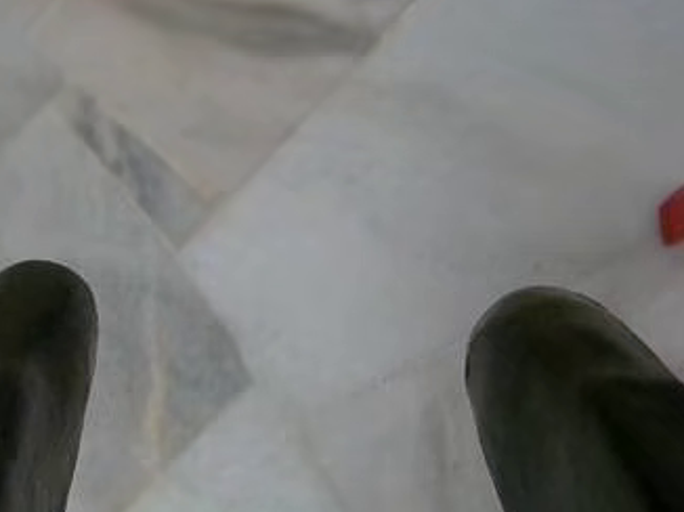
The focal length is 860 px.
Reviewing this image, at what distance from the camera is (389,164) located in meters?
0.781

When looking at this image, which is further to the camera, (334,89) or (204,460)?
(334,89)

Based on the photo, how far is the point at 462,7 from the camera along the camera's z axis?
2.791 ft

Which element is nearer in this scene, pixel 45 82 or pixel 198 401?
pixel 198 401

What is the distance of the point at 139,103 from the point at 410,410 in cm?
37.6

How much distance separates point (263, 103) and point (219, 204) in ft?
0.362

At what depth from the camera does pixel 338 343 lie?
0.718m

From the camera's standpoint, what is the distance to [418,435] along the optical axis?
69.4 cm

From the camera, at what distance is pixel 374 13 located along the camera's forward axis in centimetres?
84.2

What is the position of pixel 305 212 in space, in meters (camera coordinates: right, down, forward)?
(-0.034, -0.038, 0.759)

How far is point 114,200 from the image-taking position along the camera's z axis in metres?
0.754

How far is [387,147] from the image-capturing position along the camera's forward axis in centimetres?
78.8

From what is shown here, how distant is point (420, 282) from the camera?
74.2cm

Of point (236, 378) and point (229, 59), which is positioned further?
point (229, 59)

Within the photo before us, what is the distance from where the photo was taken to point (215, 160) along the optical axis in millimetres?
773

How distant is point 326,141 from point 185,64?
158 millimetres

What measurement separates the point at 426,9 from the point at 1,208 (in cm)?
44.8

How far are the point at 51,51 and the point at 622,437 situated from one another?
82.7 centimetres

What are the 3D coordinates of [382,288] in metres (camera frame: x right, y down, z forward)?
(0.033, 0.028, 0.738)

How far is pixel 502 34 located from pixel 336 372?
36.8cm

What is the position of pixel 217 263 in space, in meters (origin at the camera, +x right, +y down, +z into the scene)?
(-0.110, 0.007, 0.737)
